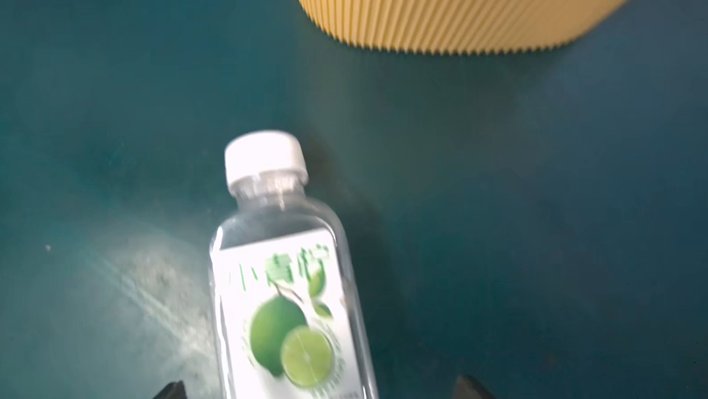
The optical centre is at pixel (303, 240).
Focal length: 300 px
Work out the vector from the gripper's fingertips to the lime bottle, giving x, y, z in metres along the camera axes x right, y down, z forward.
(-0.005, -0.004, 0.022)
